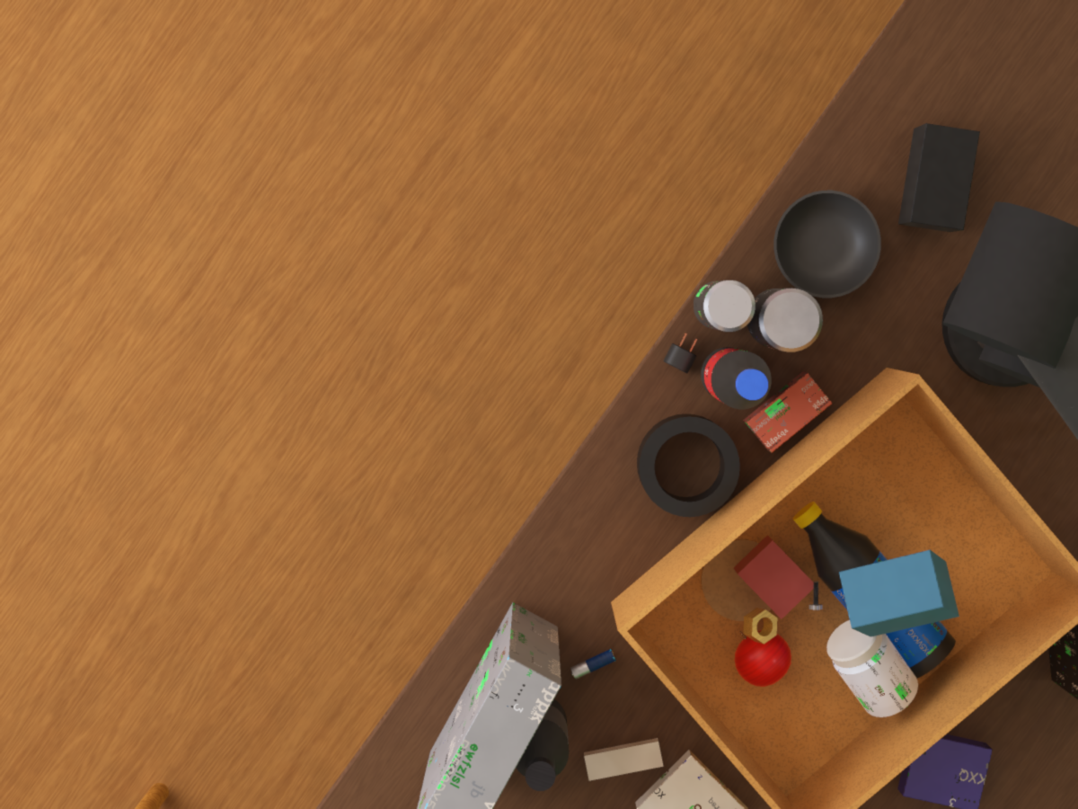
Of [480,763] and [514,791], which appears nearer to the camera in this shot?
[480,763]

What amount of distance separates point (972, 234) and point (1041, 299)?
52.2cm

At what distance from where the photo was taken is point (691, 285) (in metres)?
2.709

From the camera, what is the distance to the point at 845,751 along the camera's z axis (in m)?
2.028

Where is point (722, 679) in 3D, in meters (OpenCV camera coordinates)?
(0.204, 0.305, 2.036)

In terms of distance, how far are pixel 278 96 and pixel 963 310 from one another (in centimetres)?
142.7

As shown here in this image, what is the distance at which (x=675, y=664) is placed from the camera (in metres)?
2.035

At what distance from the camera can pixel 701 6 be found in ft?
8.804

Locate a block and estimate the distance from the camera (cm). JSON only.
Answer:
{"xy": [622, 759], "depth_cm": 202.8}

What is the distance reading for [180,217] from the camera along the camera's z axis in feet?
8.863

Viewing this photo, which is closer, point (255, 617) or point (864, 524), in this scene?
point (864, 524)

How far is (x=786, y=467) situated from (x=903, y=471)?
15.9 cm

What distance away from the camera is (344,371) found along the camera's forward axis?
2716 mm

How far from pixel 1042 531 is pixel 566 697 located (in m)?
0.550

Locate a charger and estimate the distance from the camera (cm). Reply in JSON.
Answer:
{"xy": [680, 356], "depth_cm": 199.3}

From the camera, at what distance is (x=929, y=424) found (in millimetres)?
2006

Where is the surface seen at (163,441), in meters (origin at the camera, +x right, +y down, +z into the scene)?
(-0.558, 0.055, 2.722)

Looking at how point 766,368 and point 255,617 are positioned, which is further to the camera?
point 255,617

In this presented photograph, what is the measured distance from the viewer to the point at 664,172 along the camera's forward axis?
8.853 feet
